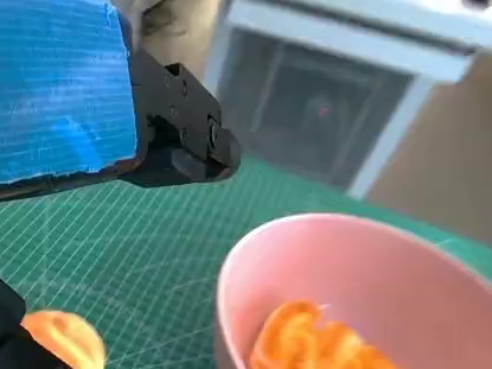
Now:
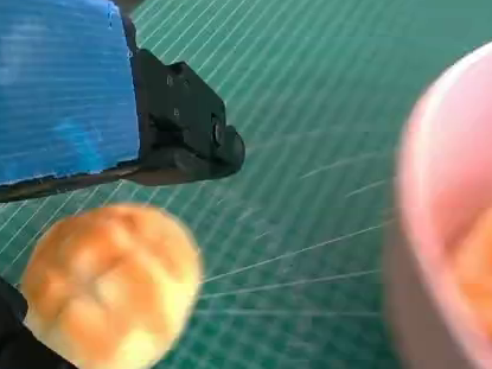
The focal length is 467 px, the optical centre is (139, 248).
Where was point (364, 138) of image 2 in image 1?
[204, 266]
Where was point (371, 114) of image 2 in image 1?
[208, 251]
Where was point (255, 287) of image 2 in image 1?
[138, 367]
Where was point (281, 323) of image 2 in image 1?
out of view
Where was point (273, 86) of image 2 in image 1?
[145, 227]
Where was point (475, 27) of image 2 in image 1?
[267, 198]
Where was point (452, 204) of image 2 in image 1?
[250, 312]
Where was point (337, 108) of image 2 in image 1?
[187, 246]
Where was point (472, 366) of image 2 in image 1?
out of view
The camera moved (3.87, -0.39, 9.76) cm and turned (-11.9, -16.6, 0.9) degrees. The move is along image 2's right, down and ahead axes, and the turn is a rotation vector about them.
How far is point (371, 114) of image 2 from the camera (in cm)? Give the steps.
Match in image 1: (208, 251)
Lens distortion: small
Corrected for the turn = (208, 251) rotated by (11.9, 16.6, -0.9) degrees = (360, 145)
Disparity in y = 145 - 114 = 31 px
Pixels from centre = 145 - 248 = -103 px
Depth = (focal length × move down - pixels from centre × move ahead) / disparity = (467 × (-0.39) - (-103) × 9.76) / 31 = (-182.13 - (-1005.28)) / 31 = 823.15 / 31 = 26.6 cm
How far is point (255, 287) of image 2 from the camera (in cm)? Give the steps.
Match in image 1: (138, 367)
Lens distortion: small
Corrected for the turn = (138, 367) rotated by (11.9, 16.6, -0.9) degrees = (277, 269)
Disparity in x = 277 - 255 = 22 px
Pixels from centre = 277 - 139 = 138 px
Depth = (focal length × move right - pixels from centre × move ahead) / disparity = (467 × 3.87 - 138 × 9.76) / 22 = (1807.29 - 1346.88) / 22 = 460.41 / 22 = 20.9 cm
